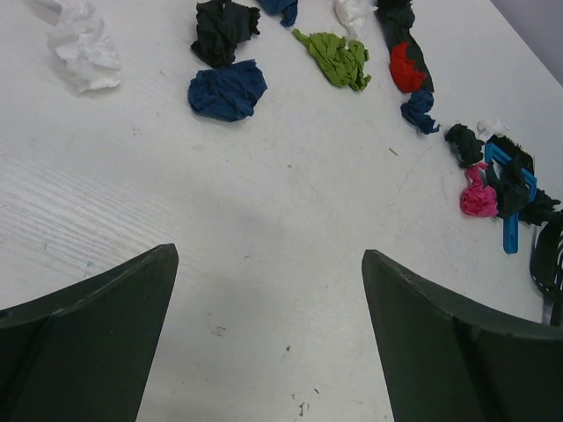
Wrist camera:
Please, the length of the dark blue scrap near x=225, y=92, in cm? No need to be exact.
roughly 6 cm
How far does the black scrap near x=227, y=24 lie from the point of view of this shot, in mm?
roughly 241 mm
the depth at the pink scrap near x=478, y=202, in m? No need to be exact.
roughly 0.37 m
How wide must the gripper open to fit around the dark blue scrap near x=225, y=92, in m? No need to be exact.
roughly 0.04 m
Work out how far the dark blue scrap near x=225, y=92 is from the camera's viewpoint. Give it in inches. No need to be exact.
roughly 9 in
